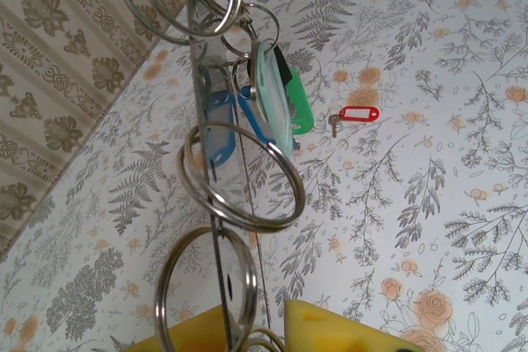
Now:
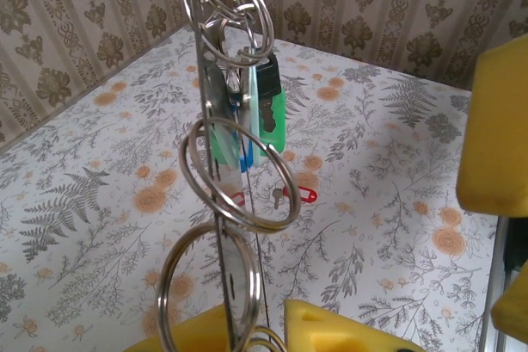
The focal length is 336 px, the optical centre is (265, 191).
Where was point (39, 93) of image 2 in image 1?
[97, 84]
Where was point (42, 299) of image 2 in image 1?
[137, 265]
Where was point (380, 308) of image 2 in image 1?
[472, 223]
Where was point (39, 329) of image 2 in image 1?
[140, 290]
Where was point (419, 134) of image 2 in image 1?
[506, 0]
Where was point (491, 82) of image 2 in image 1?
moved
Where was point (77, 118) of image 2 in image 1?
[133, 97]
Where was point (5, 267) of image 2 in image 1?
[105, 242]
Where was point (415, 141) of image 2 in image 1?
[501, 11]
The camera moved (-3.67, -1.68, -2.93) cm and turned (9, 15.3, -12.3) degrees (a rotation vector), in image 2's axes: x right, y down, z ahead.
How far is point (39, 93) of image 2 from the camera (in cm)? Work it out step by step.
Match in image 1: (97, 84)
Lens distortion: small
Corrected for the turn = (97, 84) rotated by (-9, -15.3, 12.3) degrees = (5, 79)
Disparity in x = 5 − 39 = -34 px
Pixels from centre = 5 − 265 = -260 px
Depth = (focal length × move right − pixels from centre × move ahead) ÷ disparity = (336 × (-3.67) − (-260) × (-2.93)) ÷ (-34) = (-1233.12 − 761.8) ÷ (-34) = -1994.92 ÷ (-34) = 58.7 cm
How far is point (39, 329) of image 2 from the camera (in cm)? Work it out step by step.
Match in image 1: (140, 290)
Lens distortion: small
Corrected for the turn = (140, 290) rotated by (-9, -15.3, 12.3) degrees = (-19, 326)
Disparity in x = -19 − 39 = -58 px
Pixels from centre = -19 − 265 = -284 px
Depth = (focal length × move right − pixels from centre × move ahead) ÷ disparity = (336 × (-3.67) − (-284) × (-2.93)) ÷ (-58) = (-1233.12 − 832.12) ÷ (-58) = -2065.24 ÷ (-58) = 35.6 cm
